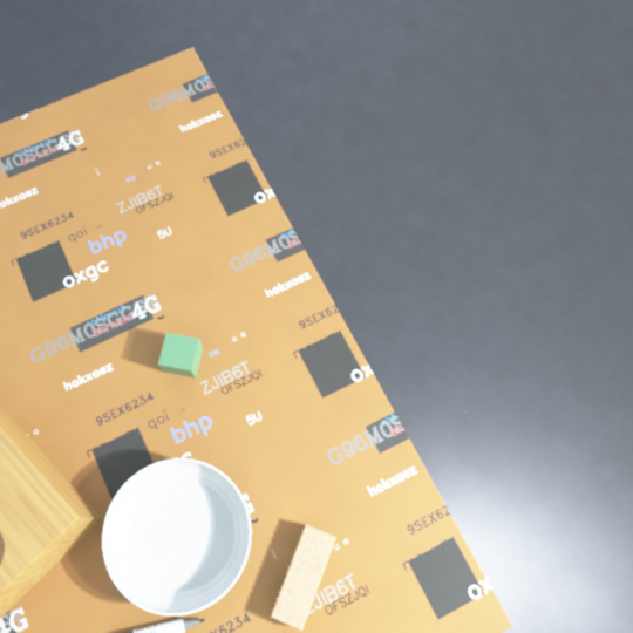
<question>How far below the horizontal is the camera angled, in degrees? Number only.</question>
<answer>71</answer>
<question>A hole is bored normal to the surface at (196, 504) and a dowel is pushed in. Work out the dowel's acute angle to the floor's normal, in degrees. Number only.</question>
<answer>0</answer>
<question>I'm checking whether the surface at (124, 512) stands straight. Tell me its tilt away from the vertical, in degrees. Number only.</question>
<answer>35</answer>
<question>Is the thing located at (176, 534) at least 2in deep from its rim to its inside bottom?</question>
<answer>nope</answer>
